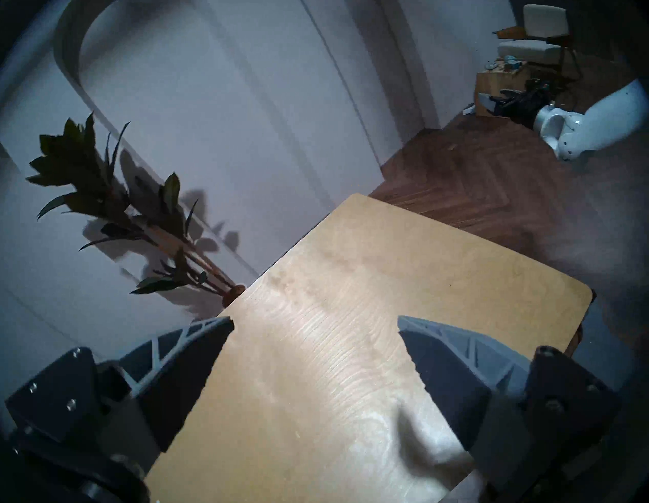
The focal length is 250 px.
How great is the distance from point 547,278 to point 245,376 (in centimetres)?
56.8

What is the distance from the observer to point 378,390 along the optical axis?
36.1cm

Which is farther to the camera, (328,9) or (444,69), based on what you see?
(444,69)

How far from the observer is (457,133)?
1981 millimetres

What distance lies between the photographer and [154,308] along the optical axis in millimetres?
1615

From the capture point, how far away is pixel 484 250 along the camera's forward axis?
0.424 m

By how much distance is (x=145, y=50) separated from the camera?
1052 millimetres

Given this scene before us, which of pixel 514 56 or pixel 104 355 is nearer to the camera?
pixel 104 355

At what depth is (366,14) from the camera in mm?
1585

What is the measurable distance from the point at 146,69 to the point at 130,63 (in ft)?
0.315

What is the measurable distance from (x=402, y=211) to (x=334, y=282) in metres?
0.236

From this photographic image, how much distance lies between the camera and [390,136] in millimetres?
2131

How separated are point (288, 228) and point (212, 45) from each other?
1303 millimetres

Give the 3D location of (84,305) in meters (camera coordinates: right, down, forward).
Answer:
(-1.577, 0.360, 1.347)

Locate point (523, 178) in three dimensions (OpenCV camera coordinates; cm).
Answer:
(121.5, -44.5, 136.7)

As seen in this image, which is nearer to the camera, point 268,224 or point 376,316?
point 376,316

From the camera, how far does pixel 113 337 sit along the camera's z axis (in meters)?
1.523

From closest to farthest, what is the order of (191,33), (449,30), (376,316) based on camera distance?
(376,316), (191,33), (449,30)

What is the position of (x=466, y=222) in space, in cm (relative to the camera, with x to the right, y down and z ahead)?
(81.4, -16.7, 138.6)

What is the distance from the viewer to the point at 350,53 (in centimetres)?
165.9

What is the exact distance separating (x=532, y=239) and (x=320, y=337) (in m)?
1.243

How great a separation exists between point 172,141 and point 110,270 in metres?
0.898

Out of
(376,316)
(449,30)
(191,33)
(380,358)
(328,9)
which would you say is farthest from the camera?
(449,30)
